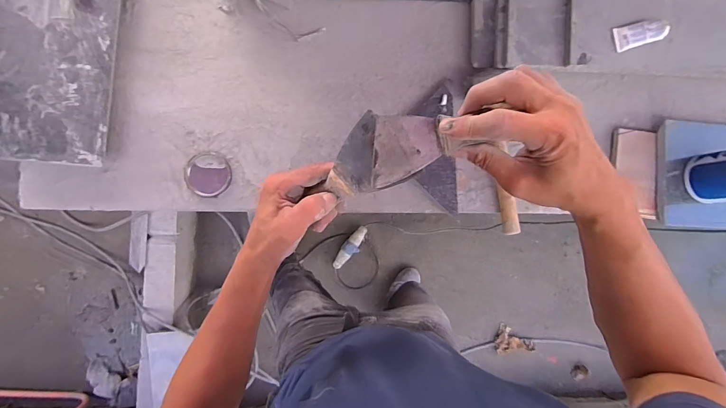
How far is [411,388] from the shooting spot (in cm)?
30.9

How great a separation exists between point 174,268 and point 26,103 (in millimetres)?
765

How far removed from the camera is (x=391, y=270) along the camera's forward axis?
1.491m

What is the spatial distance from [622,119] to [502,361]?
113.2 centimetres

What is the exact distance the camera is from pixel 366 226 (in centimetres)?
150.0

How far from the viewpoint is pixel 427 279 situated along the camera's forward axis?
58.69 inches

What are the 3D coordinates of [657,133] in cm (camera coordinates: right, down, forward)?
(63.1, -15.1, 74.2)

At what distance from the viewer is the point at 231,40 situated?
0.719 meters

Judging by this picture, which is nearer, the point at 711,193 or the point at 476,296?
the point at 711,193

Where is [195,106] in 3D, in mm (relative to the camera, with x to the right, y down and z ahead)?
(-344, -199, 711)

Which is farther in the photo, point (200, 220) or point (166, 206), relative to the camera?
point (200, 220)

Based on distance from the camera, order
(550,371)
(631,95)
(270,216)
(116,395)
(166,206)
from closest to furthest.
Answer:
1. (270,216)
2. (166,206)
3. (631,95)
4. (116,395)
5. (550,371)

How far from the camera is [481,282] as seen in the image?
1532 mm

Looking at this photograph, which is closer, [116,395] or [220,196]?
[220,196]

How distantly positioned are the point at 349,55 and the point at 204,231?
3.444 feet

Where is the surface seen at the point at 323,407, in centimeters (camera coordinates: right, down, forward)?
(-3.4, 17.7, 30.2)

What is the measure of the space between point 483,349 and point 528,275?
377 millimetres

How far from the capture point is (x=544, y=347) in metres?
1.571

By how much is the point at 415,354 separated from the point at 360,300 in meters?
1.124

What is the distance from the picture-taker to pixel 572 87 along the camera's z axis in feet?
2.452

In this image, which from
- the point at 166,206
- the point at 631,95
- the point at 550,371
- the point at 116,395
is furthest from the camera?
the point at 550,371

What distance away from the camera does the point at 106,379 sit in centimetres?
143.2

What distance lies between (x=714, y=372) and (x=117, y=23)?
0.988 m
